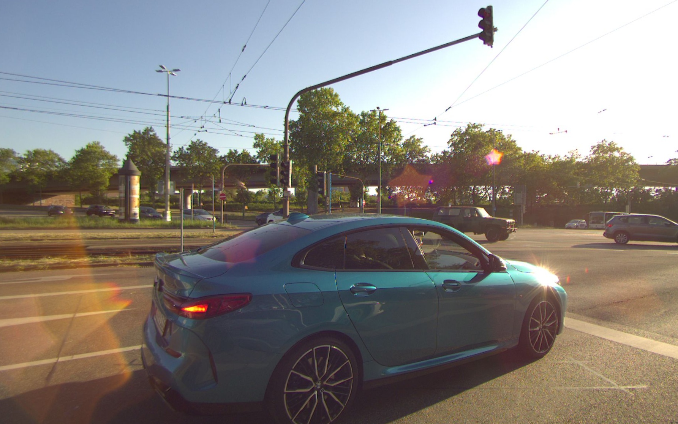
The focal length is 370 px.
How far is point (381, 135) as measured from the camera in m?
54.8

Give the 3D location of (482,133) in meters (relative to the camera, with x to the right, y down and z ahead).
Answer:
(26.23, -13.75, 67.81)

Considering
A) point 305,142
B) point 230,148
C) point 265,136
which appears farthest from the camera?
point 230,148

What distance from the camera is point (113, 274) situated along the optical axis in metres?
8.41

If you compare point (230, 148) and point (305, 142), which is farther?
point (230, 148)

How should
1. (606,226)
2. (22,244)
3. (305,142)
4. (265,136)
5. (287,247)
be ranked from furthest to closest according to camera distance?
1. (265,136)
2. (305,142)
3. (606,226)
4. (22,244)
5. (287,247)

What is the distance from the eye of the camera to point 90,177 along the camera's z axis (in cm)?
7586

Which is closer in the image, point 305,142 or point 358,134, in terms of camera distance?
point 305,142

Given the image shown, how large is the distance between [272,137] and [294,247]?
5511 cm

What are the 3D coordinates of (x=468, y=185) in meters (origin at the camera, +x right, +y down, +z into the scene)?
(23.62, -4.54, 67.71)

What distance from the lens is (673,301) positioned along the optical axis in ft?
20.7

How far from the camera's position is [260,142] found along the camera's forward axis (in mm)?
52748

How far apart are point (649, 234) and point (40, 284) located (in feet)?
82.3

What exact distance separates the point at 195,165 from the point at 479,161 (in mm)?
55192

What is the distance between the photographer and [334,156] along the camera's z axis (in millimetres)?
58710

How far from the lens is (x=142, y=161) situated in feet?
240

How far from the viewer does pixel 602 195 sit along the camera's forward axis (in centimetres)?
7527

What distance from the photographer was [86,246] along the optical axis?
46.5 ft

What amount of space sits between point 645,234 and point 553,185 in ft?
163

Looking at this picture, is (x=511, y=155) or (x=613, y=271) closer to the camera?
(x=613, y=271)

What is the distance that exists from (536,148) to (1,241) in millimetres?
74263

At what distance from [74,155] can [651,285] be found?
8883cm

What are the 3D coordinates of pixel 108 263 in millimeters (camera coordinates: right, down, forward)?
(-6026, 1290, 9869)
